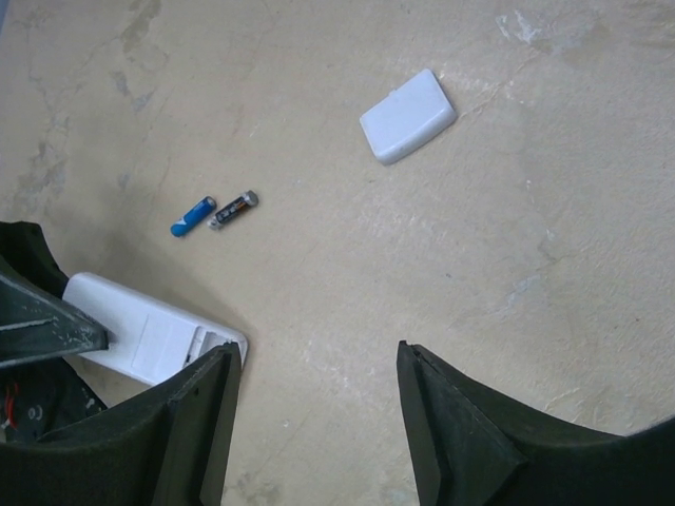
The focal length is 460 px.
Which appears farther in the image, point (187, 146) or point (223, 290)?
point (187, 146)

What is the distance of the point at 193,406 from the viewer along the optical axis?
9.1cm

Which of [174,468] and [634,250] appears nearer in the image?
[174,468]

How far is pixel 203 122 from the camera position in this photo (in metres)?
0.349

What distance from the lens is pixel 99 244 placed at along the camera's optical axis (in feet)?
1.330

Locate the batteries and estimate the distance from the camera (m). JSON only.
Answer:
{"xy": [192, 216], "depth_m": 0.332}

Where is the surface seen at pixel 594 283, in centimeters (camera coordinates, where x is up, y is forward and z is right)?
(-1.4, 20.9, 11.6)

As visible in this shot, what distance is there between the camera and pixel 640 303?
19.9 centimetres

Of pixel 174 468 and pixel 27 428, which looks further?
pixel 27 428

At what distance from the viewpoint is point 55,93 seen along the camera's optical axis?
46.9 cm

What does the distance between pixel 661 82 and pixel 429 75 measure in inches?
4.19

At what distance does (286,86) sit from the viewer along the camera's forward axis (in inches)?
12.20

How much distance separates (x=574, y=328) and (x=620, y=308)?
21 millimetres

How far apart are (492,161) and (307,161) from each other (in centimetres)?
11.5

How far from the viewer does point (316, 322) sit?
281 millimetres

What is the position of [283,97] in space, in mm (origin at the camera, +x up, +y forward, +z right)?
(105, 311, -37)

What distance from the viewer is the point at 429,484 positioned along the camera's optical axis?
103 mm

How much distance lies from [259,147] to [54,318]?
172mm
